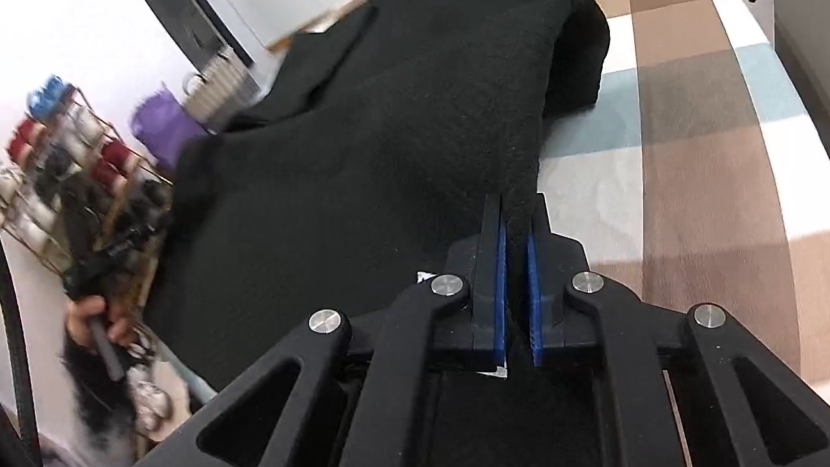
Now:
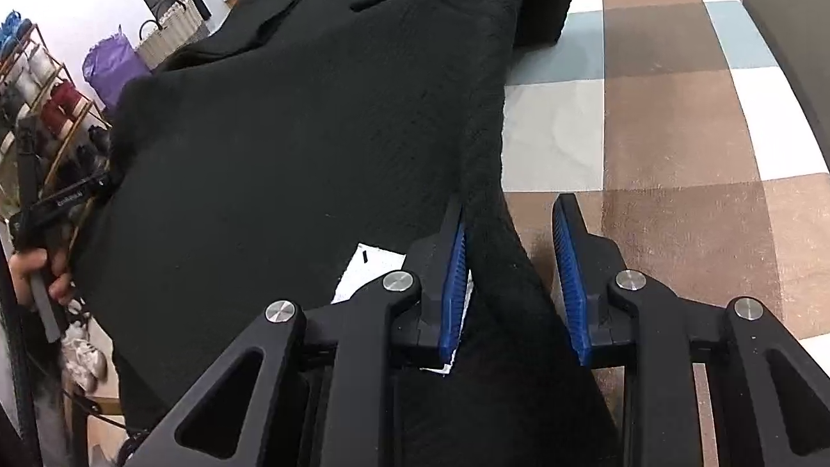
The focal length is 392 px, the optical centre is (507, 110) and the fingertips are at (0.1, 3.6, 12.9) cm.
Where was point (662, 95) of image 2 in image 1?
[695, 157]
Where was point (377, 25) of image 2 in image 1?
[419, 87]
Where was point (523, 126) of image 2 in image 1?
[568, 200]
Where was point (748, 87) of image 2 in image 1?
[776, 141]
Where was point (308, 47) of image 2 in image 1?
[355, 109]
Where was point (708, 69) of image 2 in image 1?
[738, 125]
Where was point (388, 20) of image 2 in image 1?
[429, 82]
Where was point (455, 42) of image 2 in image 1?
[493, 105]
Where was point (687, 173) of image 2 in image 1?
[719, 237]
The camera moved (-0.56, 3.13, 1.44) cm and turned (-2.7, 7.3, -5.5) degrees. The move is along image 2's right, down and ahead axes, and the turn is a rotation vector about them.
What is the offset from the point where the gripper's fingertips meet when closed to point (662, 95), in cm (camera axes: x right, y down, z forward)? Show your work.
Match in image 1: (695, 157)
Lens distortion: too large to triangulate
Depth: about 18.2 cm
Right of the camera: about 7.6 cm
Down from the camera: about -0.8 cm
Offset = (right, down, depth) - fingertips = (7.6, -0.8, 18.2) - (0.1, 3.6, 12.9) = (7.5, -4.4, 5.3) cm
Between the fingers? no
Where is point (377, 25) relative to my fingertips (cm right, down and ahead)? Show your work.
Match in image 1: (419, 87)
Lens distortion: too large to triangulate
Depth: about 26.5 cm
Right of the camera: about -9.3 cm
Down from the camera: about -6.1 cm
Offset = (right, down, depth) - fingertips = (-9.3, -6.1, 26.5) - (0.1, 3.6, 12.9) = (-9.4, -9.7, 13.6) cm
Between the fingers? no
